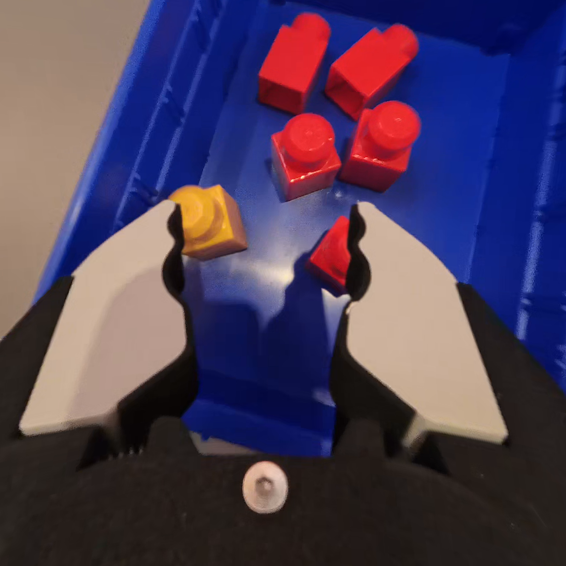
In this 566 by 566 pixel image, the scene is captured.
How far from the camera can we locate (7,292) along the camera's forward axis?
0.762 feet

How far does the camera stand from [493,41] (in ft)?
0.788

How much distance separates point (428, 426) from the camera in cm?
6.6

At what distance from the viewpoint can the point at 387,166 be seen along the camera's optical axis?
20.3cm

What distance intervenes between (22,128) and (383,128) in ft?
0.788

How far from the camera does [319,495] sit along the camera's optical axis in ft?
0.175

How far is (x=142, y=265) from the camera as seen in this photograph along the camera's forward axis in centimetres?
9.2

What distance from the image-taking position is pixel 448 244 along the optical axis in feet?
0.793

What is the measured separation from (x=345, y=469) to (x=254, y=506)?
0.013 meters

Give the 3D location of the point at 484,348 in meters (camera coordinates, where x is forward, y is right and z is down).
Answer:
(0.078, 0.040, 0.012)

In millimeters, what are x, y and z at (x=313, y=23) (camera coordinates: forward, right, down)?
(215, 19, -167)

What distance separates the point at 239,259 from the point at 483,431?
186 mm

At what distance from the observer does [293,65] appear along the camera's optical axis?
211 mm

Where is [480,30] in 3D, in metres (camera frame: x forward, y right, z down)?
(0.234, 0.133, -0.173)

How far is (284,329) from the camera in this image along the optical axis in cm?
23.6
